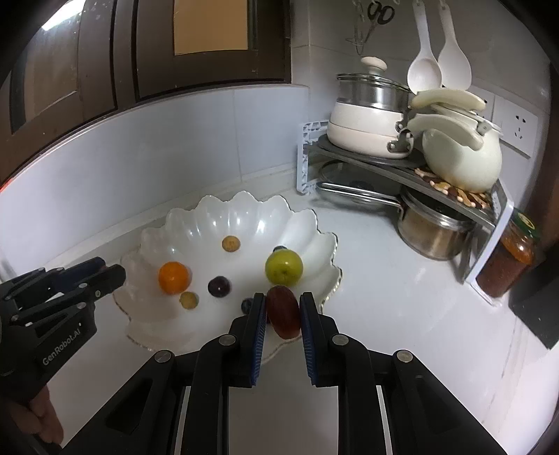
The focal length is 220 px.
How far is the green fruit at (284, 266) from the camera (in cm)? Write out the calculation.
True size: about 4.6 cm
Endpoints: (265, 264), (302, 269)
Apparent size = sqrt((302 - 265)^2 + (269 - 264)^2) = 37 px
Depth = focal length * true size / apparent size = 220 * 4.6 / 37 = 27.4 cm
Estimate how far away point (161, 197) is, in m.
0.352
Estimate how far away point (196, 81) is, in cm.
31.6
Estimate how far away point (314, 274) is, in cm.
26.4
